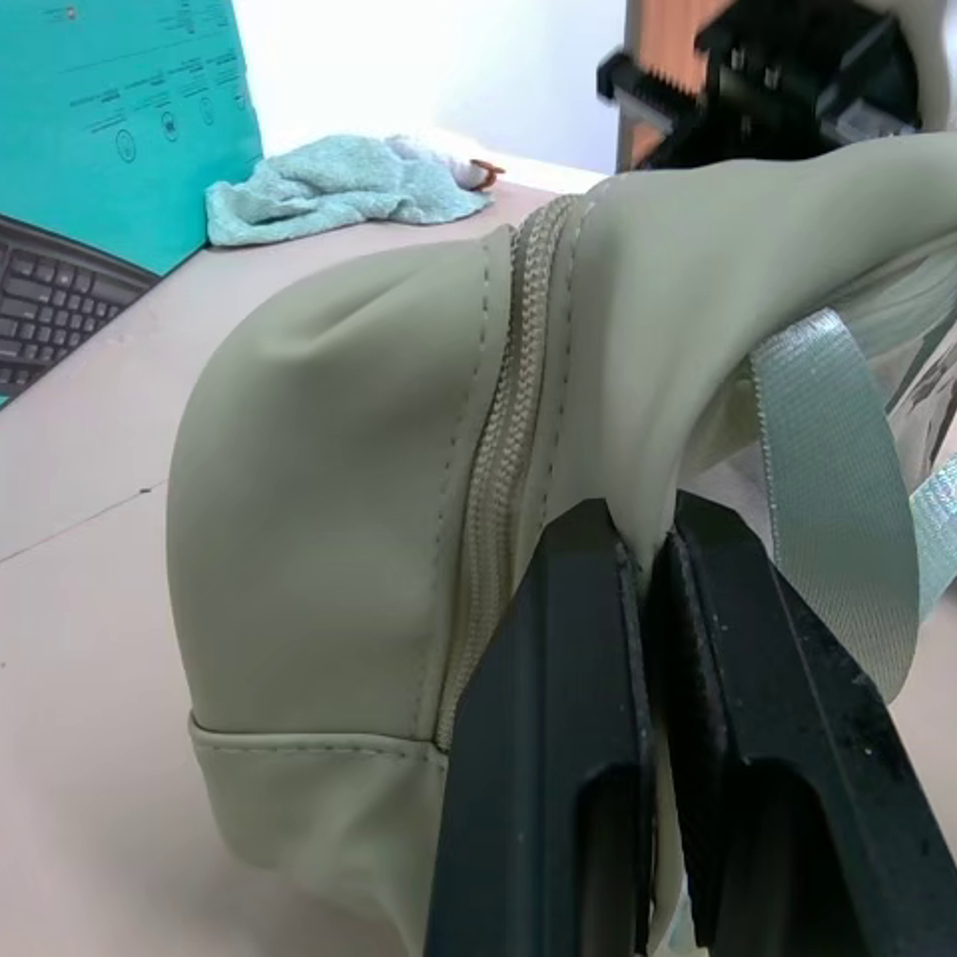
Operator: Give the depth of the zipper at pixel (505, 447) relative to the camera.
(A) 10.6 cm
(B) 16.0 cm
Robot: A
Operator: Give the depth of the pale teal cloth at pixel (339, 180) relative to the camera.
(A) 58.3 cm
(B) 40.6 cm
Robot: A
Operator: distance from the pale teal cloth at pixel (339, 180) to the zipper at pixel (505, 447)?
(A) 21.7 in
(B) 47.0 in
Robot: A
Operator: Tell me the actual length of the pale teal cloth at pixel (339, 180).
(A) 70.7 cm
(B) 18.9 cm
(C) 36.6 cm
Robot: B
